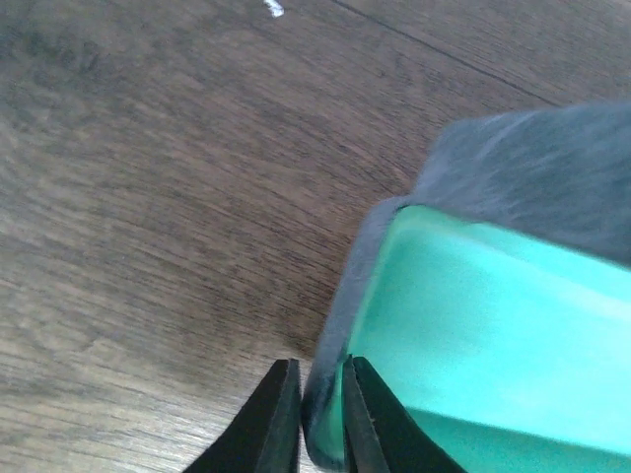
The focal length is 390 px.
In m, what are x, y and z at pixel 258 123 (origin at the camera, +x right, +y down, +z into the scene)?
(-0.018, -0.035, 0.115)

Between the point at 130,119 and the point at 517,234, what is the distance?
0.380ft

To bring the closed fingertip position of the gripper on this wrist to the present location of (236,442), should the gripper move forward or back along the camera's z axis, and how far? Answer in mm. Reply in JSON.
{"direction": "back", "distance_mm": 39}

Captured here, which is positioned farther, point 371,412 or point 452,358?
point 452,358

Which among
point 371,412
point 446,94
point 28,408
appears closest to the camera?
point 371,412

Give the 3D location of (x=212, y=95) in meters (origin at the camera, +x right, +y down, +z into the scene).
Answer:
(-0.031, -0.042, 0.112)

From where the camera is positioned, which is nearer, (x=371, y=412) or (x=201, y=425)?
(x=371, y=412)

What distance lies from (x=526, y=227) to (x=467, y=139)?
34 mm

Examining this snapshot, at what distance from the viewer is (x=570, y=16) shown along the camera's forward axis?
5.24 inches

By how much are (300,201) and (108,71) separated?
6.5cm

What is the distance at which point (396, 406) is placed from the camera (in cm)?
6.7

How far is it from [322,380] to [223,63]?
9.4 cm

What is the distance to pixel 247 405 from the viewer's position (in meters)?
0.07

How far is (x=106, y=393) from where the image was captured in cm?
10.8

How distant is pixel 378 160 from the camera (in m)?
0.12

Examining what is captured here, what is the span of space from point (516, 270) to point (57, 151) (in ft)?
0.46

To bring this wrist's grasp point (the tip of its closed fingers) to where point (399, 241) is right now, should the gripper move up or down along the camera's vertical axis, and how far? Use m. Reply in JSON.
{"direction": "up", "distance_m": 0.034}

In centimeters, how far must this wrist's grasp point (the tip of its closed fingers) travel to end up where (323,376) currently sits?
0.5

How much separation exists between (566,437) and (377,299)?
0.270ft

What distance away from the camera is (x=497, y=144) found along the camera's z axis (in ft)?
0.41

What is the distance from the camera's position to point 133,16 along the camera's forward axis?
0.11 m

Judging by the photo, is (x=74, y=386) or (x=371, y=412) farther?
(x=74, y=386)

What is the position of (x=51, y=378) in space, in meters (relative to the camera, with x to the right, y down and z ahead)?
(-0.074, 0.039, 0.106)

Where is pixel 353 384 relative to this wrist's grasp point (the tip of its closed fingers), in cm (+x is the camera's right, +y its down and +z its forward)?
(0.6, -0.5, -1.7)

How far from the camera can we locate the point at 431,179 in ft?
0.41

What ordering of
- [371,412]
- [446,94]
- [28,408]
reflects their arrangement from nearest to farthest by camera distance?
[371,412] → [28,408] → [446,94]

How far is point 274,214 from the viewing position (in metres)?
0.12
